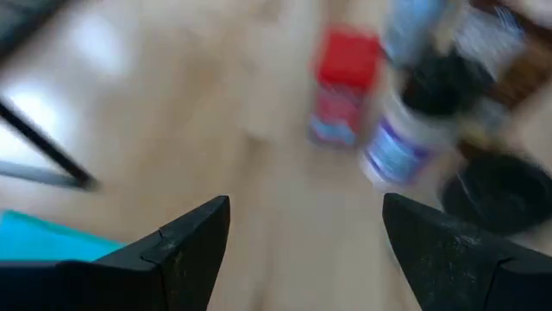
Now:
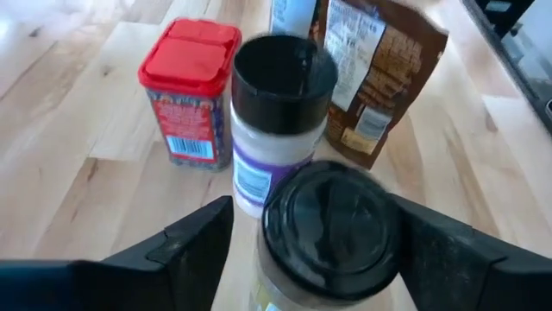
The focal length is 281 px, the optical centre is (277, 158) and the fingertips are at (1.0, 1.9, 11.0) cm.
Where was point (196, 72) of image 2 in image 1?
[357, 68]
